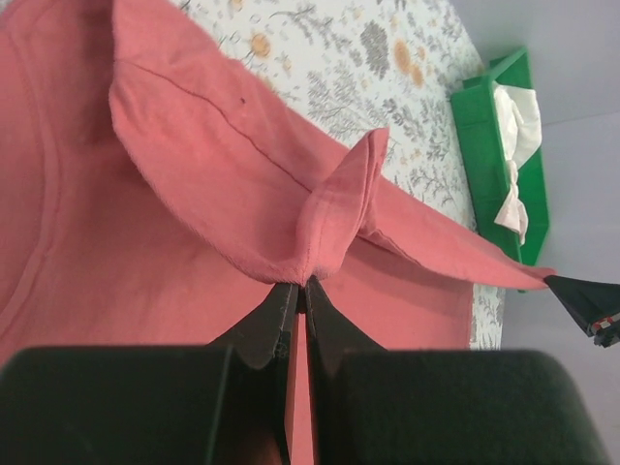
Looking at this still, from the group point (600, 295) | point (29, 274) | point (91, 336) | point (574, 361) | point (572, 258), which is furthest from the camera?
point (572, 258)

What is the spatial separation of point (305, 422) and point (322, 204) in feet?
0.728

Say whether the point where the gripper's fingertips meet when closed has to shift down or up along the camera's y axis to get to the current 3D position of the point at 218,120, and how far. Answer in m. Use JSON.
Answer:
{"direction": "up", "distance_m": 0.093}

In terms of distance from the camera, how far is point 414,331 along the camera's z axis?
47.9 cm

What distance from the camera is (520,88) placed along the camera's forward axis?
688mm

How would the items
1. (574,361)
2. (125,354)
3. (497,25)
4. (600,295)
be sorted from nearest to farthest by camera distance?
(125,354), (600,295), (497,25), (574,361)

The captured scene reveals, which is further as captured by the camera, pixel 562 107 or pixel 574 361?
pixel 562 107

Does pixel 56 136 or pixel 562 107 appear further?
pixel 562 107

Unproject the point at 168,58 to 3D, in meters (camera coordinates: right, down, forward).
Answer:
(-0.079, -0.104, 0.221)

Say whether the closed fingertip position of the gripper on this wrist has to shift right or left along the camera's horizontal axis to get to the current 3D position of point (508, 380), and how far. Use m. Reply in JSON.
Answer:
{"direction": "right", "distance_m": 0.019}

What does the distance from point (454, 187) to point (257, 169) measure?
41.3 cm

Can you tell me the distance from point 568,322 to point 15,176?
0.863 metres

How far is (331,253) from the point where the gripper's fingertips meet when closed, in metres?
0.033

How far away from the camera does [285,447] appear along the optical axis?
0.076 m

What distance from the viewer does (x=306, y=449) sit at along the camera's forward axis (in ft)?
1.078

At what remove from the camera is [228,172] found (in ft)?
0.803

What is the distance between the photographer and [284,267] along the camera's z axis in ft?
0.470

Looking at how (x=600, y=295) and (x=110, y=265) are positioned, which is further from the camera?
(x=600, y=295)

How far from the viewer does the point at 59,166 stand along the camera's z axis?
0.197m

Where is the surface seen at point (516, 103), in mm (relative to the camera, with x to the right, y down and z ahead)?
(399, -247, 700)

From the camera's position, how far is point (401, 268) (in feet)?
1.496

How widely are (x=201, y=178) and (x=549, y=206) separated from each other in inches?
32.41

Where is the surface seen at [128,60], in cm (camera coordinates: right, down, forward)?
(-9.4, -9.5, 20.4)

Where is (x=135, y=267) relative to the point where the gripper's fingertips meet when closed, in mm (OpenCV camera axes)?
(-98, 1, 76)

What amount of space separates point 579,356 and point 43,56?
0.876 metres

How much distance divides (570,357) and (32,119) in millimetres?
866

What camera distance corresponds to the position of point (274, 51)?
30.9cm
